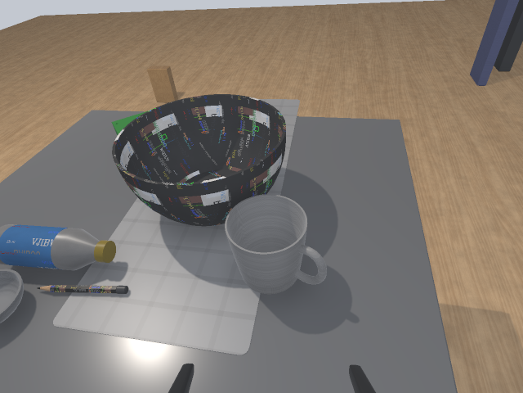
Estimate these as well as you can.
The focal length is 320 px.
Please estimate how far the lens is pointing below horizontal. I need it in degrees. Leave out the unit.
41
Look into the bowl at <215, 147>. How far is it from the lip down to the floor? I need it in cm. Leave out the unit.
12
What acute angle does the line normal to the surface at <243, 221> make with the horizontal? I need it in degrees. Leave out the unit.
5
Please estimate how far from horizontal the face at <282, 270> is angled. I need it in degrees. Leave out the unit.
84
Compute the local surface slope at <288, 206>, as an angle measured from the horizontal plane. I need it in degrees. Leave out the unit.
86
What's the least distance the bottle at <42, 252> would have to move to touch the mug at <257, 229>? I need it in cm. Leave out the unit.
17
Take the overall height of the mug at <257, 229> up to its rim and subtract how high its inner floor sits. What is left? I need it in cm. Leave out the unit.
9
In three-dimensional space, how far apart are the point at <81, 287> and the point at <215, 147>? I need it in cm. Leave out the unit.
32
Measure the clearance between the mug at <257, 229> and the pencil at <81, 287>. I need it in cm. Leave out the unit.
15
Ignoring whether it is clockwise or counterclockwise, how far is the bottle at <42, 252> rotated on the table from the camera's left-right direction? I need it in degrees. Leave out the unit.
8
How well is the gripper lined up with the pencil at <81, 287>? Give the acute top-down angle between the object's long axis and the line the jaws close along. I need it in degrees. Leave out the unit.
3
